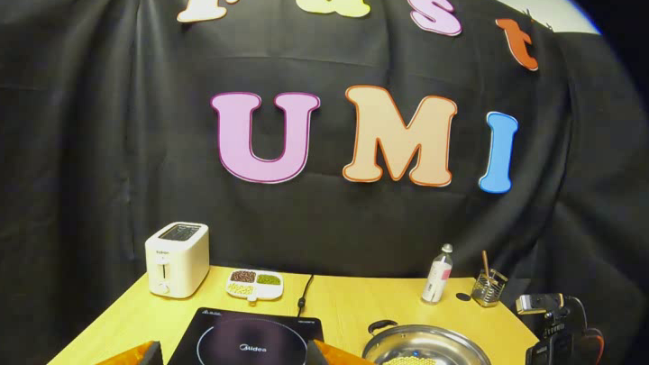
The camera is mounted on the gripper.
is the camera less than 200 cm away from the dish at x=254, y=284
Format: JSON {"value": true}
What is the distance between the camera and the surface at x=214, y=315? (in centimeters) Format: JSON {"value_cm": 48.1}
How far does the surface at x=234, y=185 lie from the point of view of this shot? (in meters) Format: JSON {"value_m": 0.785}
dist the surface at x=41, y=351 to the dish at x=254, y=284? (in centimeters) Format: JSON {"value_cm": 66.9}
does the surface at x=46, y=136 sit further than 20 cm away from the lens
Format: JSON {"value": true}
